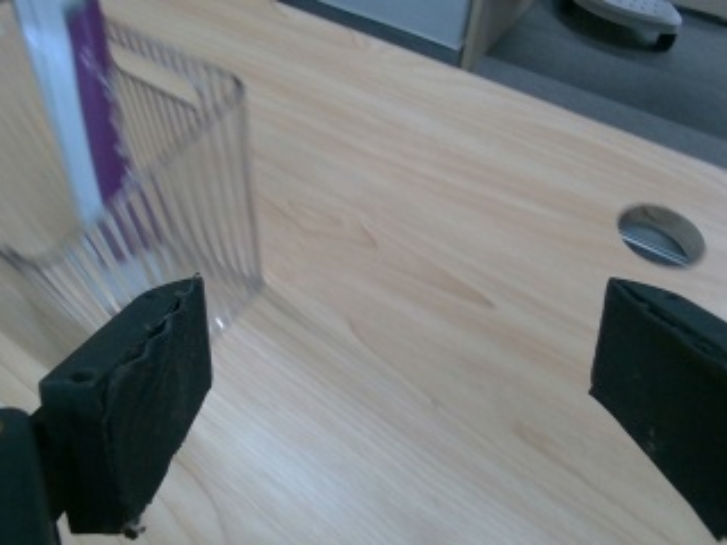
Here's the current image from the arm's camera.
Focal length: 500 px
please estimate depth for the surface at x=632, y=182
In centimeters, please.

About 31.9 centimeters.

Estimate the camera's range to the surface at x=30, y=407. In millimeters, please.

About 224 millimeters.

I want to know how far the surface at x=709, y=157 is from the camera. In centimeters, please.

About 122.9 centimeters.

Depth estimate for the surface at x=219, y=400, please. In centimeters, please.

About 22.4 centimeters.

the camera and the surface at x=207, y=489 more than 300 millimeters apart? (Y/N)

N.

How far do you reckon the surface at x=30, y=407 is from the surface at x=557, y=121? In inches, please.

About 14.3 inches.

